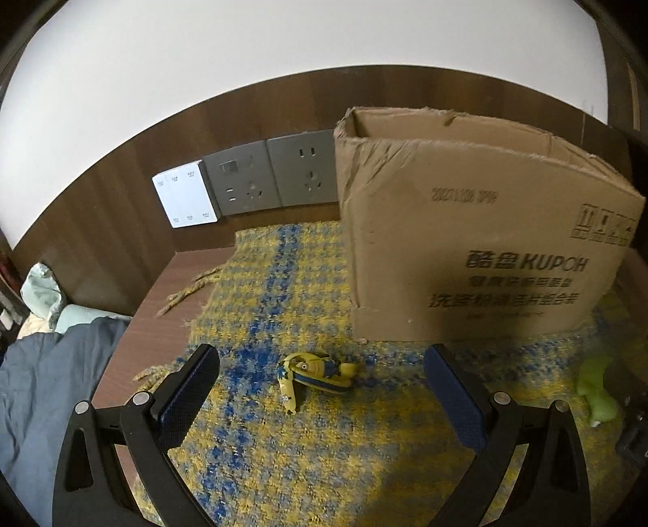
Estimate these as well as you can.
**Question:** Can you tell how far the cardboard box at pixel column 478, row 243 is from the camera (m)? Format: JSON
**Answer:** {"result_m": 0.110}

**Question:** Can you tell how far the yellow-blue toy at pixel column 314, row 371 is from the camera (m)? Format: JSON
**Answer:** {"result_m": 0.162}

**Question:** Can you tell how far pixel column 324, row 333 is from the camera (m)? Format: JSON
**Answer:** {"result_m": 0.204}

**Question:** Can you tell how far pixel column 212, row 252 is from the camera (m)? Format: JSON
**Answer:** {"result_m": 0.348}

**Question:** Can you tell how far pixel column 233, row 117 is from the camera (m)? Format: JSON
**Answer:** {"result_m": 0.223}

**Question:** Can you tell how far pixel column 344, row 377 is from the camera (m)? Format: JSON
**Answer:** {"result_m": 0.157}

